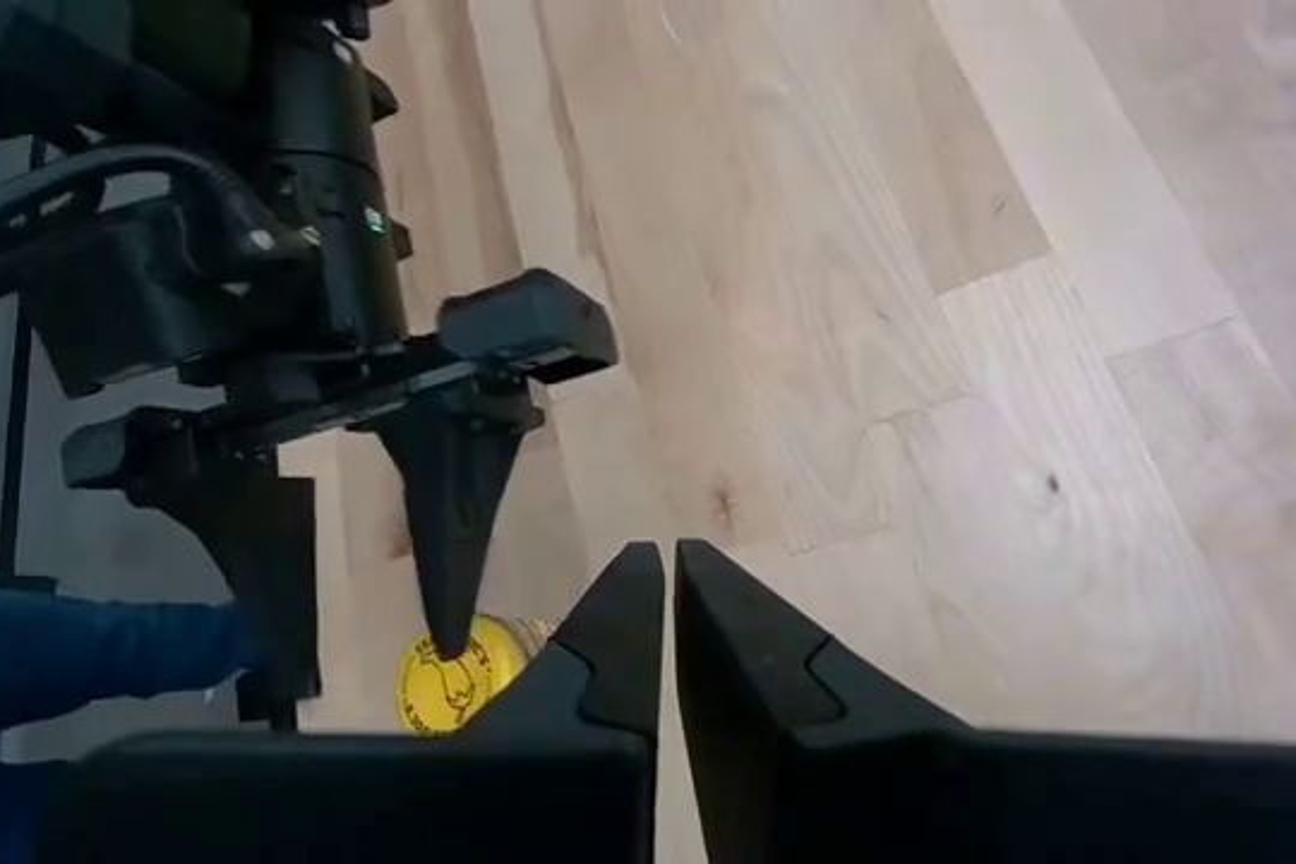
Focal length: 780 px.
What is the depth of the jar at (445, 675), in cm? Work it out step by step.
True size ≈ 5.2 cm
Opposite edges: (398, 717), (510, 620)
Size in the image = √((510 − 398)² + (717 − 620)²) = 148 px
Depth = focal length × true size ÷ size in the image = 780 × 5.2 ÷ 148 = 27.4 cm
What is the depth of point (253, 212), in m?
0.19
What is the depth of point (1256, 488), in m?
0.27
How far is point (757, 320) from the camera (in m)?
0.37
